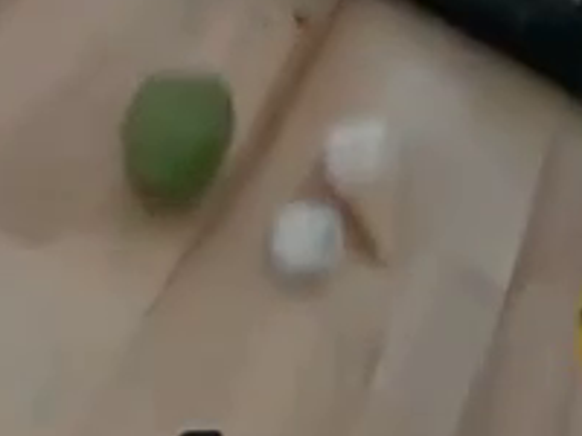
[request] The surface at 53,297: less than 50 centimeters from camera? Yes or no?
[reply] yes
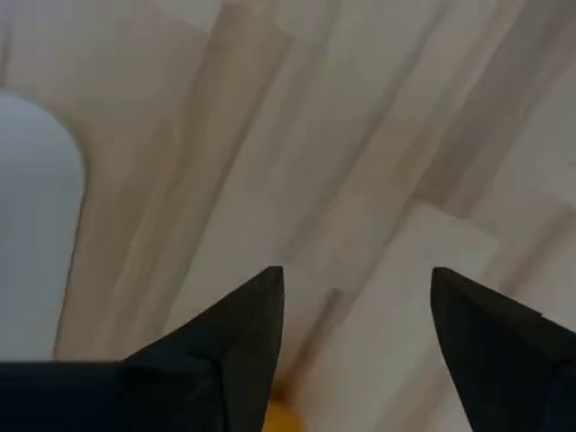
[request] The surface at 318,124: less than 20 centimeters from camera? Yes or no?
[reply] yes
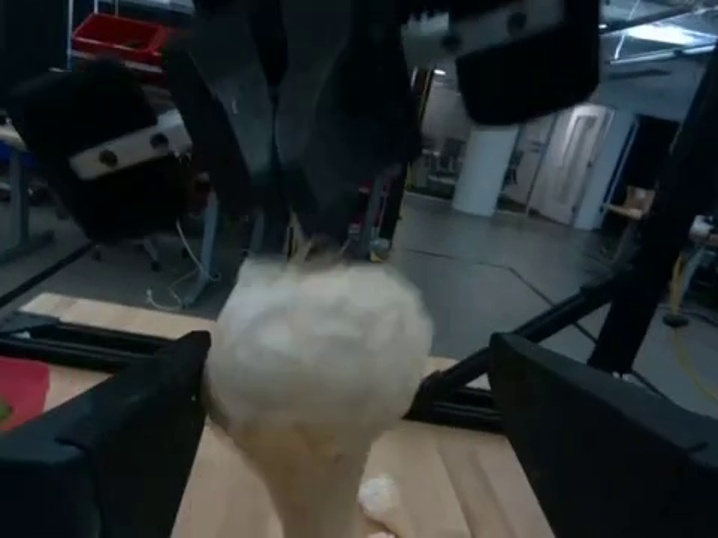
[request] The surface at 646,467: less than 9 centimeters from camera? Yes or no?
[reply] yes
